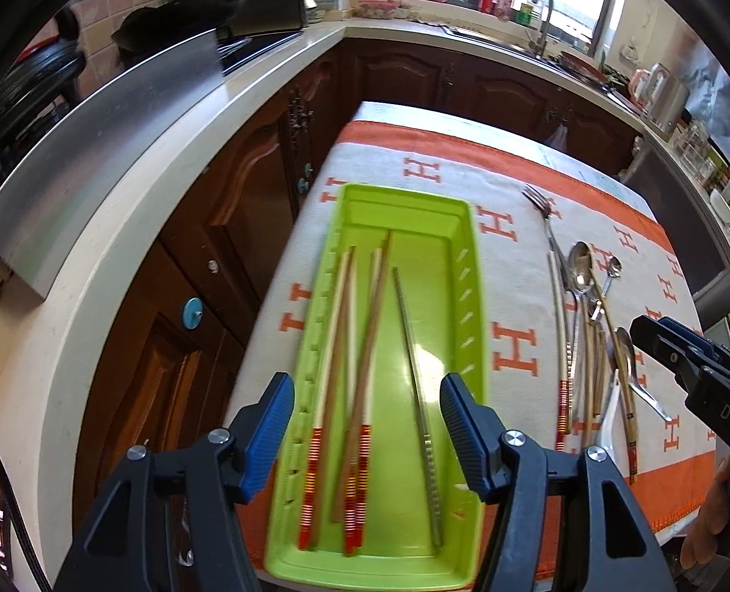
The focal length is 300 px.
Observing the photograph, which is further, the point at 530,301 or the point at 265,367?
the point at 530,301

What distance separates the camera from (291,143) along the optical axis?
52.4 centimetres

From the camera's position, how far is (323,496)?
6.49 inches

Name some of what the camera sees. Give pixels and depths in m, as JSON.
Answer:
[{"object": "single metal chopstick", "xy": [416, 373], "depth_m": 0.213}, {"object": "green tray", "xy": [474, 287], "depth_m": 0.214}, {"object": "orange-and-cream cloth", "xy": [510, 195], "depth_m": 0.339}]

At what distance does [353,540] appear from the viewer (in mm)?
148

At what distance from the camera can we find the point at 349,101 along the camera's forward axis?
2.713 feet

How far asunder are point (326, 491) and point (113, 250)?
22.4cm

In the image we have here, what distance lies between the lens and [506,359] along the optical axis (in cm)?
22.6

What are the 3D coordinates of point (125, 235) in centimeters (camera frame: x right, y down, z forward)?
(-17.5, -4.6, 16.2)

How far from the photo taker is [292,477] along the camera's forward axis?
0.151 metres

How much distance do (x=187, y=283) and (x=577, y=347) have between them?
1.368 ft

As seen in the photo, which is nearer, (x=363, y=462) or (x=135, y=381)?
(x=363, y=462)

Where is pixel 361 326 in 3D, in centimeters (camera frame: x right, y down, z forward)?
(-0.2, 2.4, 23.2)

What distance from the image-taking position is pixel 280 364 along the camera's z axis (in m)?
0.215

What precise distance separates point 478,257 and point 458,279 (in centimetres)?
3.2

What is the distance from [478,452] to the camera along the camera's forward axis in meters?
0.071

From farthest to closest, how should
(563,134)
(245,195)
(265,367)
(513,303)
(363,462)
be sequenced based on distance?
(563,134) > (245,195) > (513,303) > (265,367) > (363,462)
